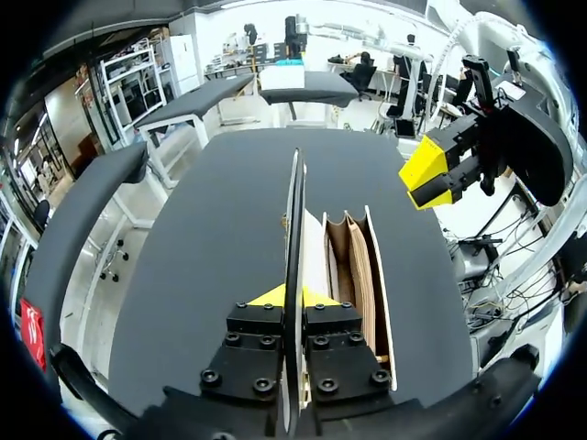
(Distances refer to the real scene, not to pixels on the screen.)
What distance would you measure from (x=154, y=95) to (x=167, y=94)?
0.43 metres

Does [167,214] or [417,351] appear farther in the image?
[167,214]

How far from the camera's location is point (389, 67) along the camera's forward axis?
3206 mm

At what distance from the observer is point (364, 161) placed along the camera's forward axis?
53.0cm

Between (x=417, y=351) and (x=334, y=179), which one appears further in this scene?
(x=334, y=179)

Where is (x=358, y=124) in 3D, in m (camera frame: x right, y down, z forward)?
(1.024, -1.477, 2.690)

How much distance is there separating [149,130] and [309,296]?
1868 mm

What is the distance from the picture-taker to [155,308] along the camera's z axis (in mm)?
268

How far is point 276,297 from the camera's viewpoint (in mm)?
97

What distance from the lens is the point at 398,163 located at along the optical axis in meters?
0.53

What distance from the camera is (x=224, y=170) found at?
52.2 cm

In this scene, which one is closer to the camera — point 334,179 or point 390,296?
point 390,296

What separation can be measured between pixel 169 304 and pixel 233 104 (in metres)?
4.40

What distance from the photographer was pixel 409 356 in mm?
208

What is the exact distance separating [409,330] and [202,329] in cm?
34.1

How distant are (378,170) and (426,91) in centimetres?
203.9

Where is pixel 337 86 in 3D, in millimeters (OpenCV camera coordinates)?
(354, -1037, 1252)

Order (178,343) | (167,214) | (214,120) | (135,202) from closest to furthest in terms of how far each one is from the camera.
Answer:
(178,343) → (167,214) → (135,202) → (214,120)

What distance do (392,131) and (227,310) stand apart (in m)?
2.20

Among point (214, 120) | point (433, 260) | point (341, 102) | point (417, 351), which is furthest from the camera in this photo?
point (214, 120)

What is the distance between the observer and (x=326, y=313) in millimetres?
80

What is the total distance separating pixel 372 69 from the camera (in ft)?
8.92

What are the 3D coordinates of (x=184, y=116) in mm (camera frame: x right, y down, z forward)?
(-781, -728, 1103)
